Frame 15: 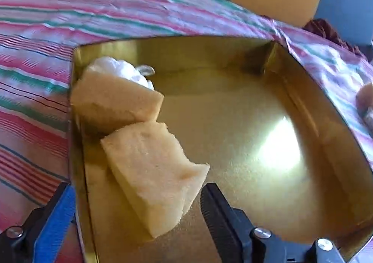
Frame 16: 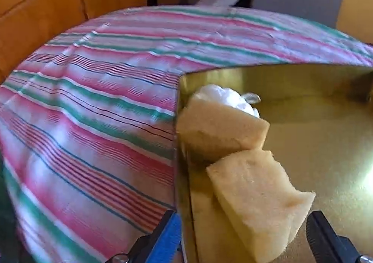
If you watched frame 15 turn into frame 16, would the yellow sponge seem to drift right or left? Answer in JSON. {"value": "right"}
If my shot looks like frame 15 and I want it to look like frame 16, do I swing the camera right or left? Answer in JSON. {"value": "left"}
